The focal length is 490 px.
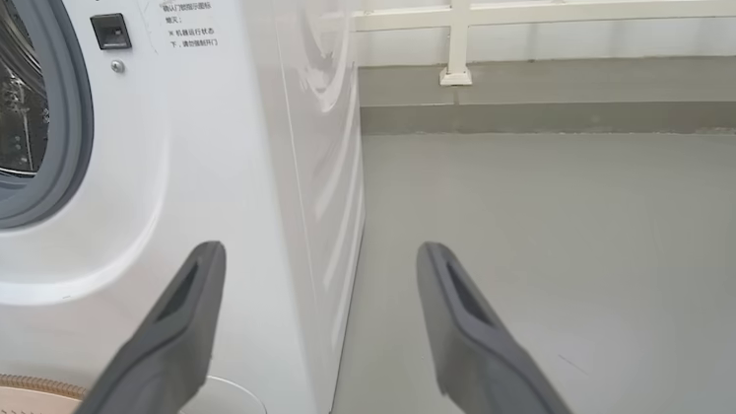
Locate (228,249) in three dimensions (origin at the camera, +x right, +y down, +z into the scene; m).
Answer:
(-0.109, 0.033, 0.365)

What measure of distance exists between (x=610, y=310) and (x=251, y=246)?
567 millimetres

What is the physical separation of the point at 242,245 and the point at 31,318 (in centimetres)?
27.6

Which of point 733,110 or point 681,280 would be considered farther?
point 733,110

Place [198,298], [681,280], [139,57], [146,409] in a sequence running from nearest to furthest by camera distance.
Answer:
[146,409] → [198,298] → [139,57] → [681,280]

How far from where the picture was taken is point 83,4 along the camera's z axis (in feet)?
0.937

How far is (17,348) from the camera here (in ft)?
1.591

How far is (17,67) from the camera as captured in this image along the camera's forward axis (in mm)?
687

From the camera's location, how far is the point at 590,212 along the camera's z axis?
90.8cm

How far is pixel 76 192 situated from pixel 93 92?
0.102 metres

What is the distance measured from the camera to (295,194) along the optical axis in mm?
375

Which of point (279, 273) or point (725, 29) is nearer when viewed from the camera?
point (279, 273)

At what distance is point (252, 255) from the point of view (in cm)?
36.7

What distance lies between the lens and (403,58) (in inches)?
50.93

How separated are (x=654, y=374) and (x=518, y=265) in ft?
0.770

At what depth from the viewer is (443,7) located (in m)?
1.175

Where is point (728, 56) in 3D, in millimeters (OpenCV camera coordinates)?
(855, -358, 1250)

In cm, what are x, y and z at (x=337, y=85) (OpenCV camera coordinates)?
(-3.6, -13.8, 55.2)

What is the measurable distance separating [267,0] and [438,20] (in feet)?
3.101

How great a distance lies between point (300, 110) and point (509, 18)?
933 millimetres

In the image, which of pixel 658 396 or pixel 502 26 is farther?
pixel 502 26

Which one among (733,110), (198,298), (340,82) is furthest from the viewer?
(733,110)

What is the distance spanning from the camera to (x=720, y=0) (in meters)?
1.117
